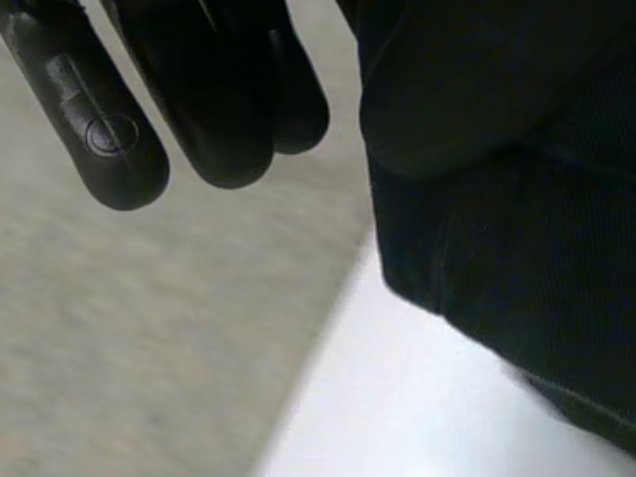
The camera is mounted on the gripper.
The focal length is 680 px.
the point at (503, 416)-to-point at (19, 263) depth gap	8.4 in.
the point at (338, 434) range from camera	18.5 in.
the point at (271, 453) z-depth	22.7 in.
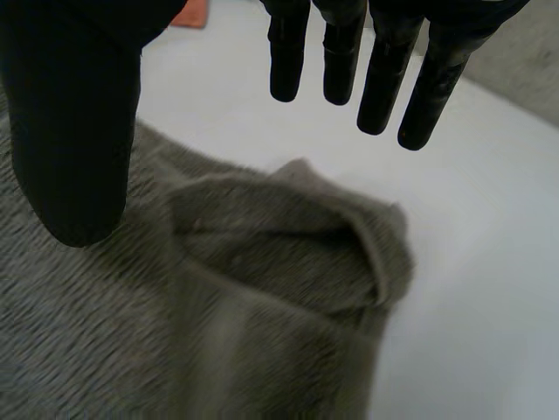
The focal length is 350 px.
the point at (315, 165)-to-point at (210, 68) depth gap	3.4 in.
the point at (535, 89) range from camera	20.1 in.
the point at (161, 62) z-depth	15.3 in.
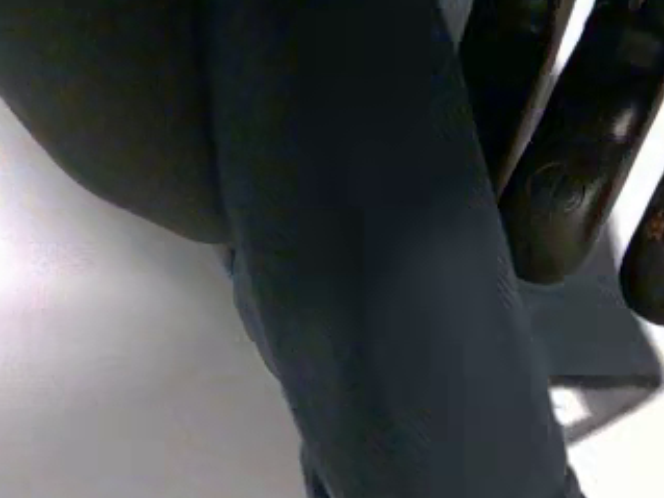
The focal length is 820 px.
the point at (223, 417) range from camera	10.7 in.
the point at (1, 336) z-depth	9.4 in.
